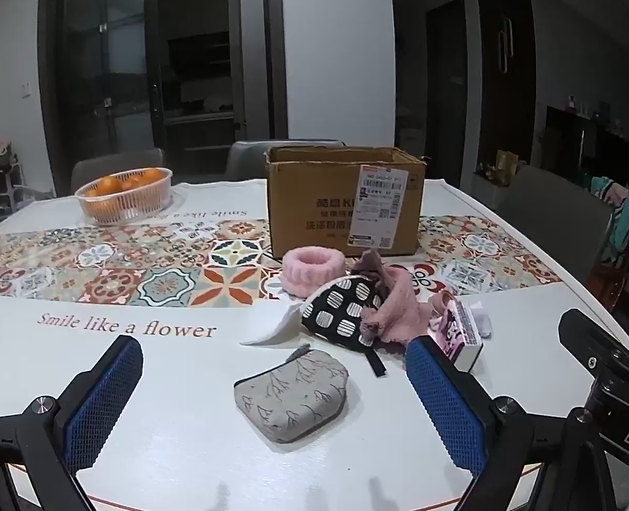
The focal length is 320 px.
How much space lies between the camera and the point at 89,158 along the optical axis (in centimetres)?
161.2

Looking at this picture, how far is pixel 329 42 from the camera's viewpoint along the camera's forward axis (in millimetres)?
1374

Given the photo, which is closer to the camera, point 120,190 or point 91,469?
point 91,469

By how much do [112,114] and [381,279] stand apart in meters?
1.935

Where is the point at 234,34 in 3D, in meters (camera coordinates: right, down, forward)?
(-0.430, -1.296, 1.505)

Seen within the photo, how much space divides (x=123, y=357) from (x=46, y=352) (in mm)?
332

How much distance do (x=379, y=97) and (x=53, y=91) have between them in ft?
6.560

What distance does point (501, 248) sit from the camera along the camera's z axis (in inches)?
21.22

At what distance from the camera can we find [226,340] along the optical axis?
1.092 feet

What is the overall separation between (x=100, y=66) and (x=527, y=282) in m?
2.188

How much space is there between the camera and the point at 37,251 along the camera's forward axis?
0.493 m

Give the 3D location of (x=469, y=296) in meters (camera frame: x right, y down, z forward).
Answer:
(0.218, 0.057, 0.410)

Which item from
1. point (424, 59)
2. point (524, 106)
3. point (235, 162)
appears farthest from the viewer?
point (424, 59)

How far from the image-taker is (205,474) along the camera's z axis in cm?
19.4

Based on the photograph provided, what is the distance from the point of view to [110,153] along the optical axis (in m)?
1.623

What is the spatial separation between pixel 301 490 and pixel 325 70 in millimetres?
1682

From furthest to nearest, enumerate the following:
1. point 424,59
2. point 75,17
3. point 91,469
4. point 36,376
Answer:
point 424,59 → point 75,17 → point 36,376 → point 91,469

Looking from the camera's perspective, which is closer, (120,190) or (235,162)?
(120,190)

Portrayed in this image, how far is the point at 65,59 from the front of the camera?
4.131 ft

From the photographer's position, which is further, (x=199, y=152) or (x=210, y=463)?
(x=199, y=152)

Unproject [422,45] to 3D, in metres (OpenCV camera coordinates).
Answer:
(1.386, -2.469, 3.076)

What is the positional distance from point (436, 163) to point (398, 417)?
366.0cm

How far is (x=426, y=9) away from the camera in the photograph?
2.766 m
